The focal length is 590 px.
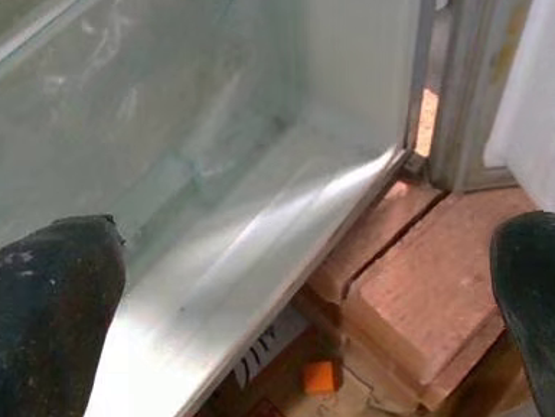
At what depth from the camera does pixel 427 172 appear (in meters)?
0.495

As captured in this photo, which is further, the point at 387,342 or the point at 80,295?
the point at 387,342

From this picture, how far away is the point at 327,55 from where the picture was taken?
0.444 meters

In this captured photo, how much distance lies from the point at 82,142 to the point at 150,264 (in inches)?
5.18

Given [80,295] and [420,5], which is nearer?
[80,295]

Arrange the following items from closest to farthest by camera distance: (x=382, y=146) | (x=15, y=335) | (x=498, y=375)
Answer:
(x=15, y=335) < (x=382, y=146) < (x=498, y=375)

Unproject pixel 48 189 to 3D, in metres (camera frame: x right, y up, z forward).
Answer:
(-0.130, 0.011, 0.329)

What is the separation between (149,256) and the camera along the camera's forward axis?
1.421 feet

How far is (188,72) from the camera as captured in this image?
367mm

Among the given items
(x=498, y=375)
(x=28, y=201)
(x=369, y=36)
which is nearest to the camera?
(x=28, y=201)

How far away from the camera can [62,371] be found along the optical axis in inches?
2.88

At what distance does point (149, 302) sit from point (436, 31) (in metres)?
0.270

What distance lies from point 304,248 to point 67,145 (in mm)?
195

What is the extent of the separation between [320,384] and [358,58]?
0.345m

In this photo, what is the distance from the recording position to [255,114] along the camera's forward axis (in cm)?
45.8

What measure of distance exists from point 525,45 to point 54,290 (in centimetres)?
33.4

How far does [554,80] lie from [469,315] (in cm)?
21.2

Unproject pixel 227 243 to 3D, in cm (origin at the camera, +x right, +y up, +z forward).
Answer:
(-3.8, -2.6, 44.4)

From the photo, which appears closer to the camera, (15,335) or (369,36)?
(15,335)

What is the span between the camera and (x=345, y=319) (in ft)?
1.781

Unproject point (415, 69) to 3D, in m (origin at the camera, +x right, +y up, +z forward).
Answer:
(0.096, 0.096, 0.407)

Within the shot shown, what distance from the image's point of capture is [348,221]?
1.520ft

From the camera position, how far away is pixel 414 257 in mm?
491
